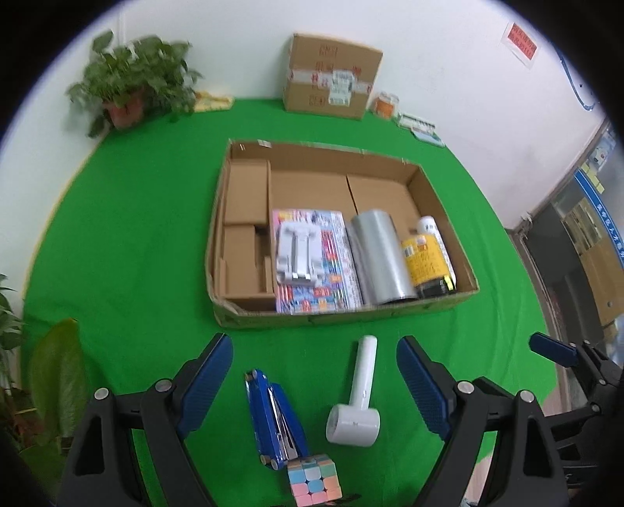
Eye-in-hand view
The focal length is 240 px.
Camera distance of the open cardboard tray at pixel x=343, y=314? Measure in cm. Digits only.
31.5

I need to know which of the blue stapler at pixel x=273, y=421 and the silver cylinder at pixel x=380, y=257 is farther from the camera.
silver cylinder

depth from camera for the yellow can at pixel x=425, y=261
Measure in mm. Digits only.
343

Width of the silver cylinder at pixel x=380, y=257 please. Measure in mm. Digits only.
74

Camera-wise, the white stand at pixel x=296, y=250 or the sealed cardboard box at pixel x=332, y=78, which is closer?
white stand

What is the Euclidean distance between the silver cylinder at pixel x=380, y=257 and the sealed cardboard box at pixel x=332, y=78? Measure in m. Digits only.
0.649

